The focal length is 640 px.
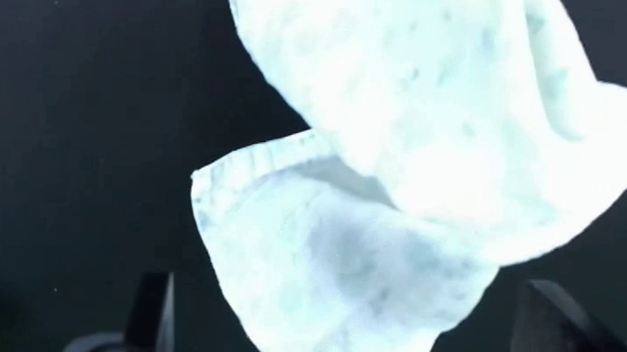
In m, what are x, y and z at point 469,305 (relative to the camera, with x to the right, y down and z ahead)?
(0.047, 0.040, 0.201)

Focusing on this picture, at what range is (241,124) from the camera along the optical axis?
0.354 m

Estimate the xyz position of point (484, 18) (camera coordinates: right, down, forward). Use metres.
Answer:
(0.046, -0.043, 0.187)

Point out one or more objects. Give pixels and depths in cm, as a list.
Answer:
- cloth [416, 111]: 20.4 cm

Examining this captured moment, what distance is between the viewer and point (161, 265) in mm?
396

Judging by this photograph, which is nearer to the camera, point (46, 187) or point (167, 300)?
point (167, 300)

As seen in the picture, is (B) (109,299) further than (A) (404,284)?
Yes

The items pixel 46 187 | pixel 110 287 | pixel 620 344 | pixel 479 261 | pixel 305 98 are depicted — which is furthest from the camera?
pixel 110 287

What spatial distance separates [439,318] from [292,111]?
0.178 m

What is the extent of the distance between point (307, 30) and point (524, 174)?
0.341ft

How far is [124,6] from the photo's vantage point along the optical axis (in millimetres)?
307

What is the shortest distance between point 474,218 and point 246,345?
29.5cm

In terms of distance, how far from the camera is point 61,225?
364 mm

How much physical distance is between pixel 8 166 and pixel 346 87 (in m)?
0.212

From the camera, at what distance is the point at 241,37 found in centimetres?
28.8

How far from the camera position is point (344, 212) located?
0.224 m

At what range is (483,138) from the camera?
0.189m

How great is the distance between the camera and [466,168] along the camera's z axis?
0.193m
